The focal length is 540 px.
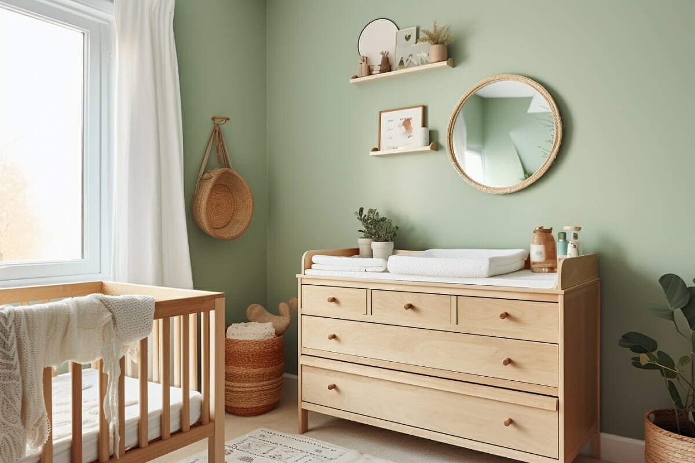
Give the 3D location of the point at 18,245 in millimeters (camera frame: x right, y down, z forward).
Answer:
(-1353, 56, 2230)

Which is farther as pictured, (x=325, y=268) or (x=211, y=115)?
(x=211, y=115)

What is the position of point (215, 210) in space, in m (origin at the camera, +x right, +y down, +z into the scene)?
(-0.69, -0.11, 2.85)

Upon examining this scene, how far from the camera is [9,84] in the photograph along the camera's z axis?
86.9 inches

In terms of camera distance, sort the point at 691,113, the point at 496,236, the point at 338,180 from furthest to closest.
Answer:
the point at 338,180 > the point at 496,236 > the point at 691,113

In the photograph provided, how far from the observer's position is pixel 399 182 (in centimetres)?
281

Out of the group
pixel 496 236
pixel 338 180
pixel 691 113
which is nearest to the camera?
pixel 691 113

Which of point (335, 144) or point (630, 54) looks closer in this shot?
point (630, 54)

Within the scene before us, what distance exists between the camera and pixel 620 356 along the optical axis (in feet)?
7.41

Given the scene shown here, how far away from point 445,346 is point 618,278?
0.80 m

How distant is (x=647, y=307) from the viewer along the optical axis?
2.02 meters

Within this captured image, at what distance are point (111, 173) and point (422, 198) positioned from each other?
1494mm

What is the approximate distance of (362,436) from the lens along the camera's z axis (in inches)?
98.2

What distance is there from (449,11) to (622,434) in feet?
6.76

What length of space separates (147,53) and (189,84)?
35cm

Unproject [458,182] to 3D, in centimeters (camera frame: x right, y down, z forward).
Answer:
(54, -24, 262)

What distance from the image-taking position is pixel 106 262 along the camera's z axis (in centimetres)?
252

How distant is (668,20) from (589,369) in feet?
4.65

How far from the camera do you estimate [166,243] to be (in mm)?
2590

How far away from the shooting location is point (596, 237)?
2.29 m

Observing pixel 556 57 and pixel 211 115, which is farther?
pixel 211 115

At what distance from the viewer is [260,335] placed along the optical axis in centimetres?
276

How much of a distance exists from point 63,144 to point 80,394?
4.38ft
